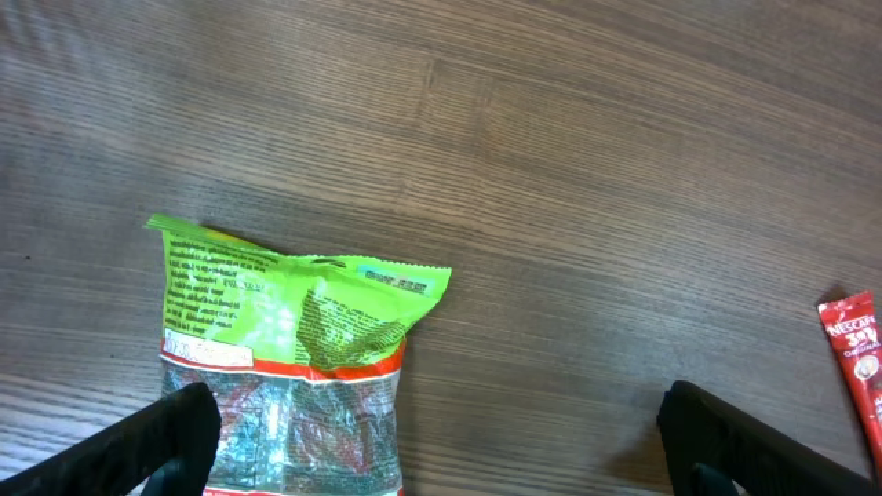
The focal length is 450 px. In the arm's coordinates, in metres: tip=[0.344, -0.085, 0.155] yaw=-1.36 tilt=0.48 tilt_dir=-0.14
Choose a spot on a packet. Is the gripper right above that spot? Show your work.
Packet: at (285, 325)
Going straight down, the gripper lands at: (393, 312)
Error right in the image: about -0.052 m
Error up in the image: about -0.004 m
Image right, in the arm's axes = (cos(yaw), sin(yaw)) = (cos(-1.36), sin(-1.36)) = (0.209, -0.978)
Image up, in the arm's axes = (-sin(yaw), cos(yaw)) = (0.978, 0.209)
Move = error right * image right + error up * image up = -0.052 * (0.209, -0.978) + (-0.004) * (0.978, 0.209) = (-0.015, 0.050) m
Goal = tip + move = (0.344, -0.085) + (-0.015, 0.050) = (0.329, -0.035) m
Distance to move = sqrt((-0.015)^2 + 0.050^2) = 0.052 m
Lined up (within 0.02 m)? 0.052 >= 0.02, so no
